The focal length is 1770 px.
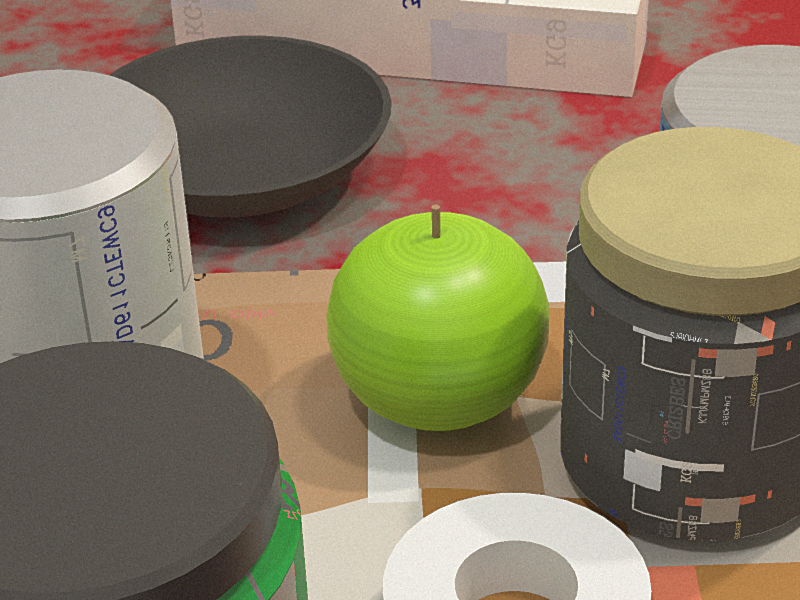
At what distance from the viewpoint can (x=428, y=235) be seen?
514 millimetres

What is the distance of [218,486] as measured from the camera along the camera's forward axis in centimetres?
34.3

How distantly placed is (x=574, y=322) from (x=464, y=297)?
0.04 m

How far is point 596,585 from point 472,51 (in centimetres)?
29.8

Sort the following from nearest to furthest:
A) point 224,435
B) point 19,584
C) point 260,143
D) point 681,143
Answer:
point 19,584, point 224,435, point 681,143, point 260,143

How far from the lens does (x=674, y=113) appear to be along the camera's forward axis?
621mm

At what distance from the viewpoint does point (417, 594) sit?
457 mm

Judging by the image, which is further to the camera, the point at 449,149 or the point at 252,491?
the point at 449,149

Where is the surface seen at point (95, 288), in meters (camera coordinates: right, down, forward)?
(-0.080, -0.003, 0.464)

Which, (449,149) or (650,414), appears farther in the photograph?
(449,149)

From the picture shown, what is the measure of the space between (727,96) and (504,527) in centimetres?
21.9

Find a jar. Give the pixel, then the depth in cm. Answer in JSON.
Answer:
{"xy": [686, 334], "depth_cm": 45.0}

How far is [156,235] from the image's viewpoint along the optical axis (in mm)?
471

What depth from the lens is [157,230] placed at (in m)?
0.47

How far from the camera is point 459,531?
47.5 centimetres

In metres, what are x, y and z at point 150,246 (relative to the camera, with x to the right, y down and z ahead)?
(-0.066, -0.014, 0.470)

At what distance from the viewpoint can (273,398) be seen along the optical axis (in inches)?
21.77

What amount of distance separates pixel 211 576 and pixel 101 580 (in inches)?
0.83
